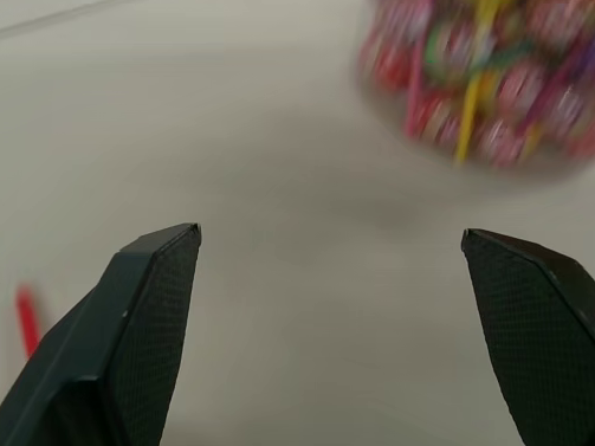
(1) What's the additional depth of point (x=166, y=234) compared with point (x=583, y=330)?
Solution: Around 27 millimetres.
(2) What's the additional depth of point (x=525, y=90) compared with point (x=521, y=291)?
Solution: Around 116 millimetres.
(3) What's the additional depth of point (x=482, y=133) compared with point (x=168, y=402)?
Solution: Around 133 millimetres.
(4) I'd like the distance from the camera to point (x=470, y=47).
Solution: Around 192 millimetres.
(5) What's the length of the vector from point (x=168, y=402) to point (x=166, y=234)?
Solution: Around 30 millimetres.
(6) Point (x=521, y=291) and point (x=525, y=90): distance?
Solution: Around 146 millimetres.
